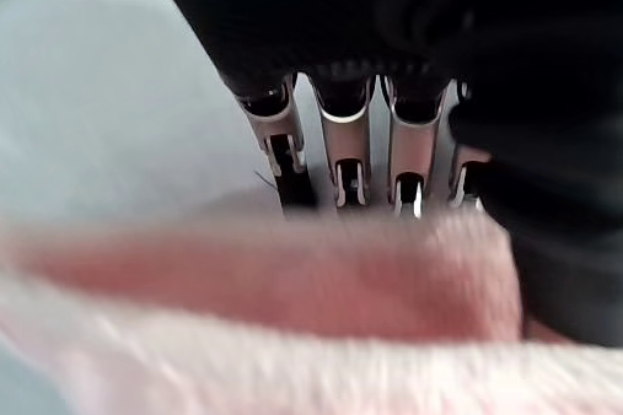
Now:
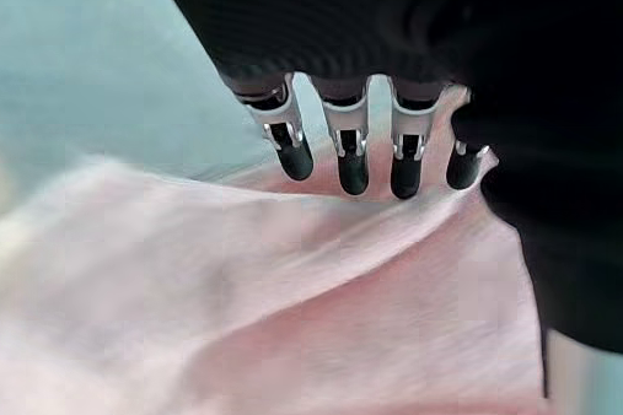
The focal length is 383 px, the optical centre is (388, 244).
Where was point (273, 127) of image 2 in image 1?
on the gripper
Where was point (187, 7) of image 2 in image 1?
on the gripper
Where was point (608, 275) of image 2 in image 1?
on the gripper
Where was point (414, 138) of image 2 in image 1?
moved
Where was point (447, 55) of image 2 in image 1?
on the gripper
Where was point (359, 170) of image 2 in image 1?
moved
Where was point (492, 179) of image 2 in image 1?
on the gripper
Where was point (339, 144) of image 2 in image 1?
moved
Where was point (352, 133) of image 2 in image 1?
moved
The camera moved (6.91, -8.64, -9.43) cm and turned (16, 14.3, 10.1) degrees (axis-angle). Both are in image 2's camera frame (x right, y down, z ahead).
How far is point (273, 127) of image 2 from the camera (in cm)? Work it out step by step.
In image 1: it moves with the camera, so can't triangulate
Depth by eye ~ 15.3 cm
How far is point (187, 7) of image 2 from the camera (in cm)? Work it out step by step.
In image 1: it moves with the camera, so can't triangulate
Depth by eye ~ 7.4 cm
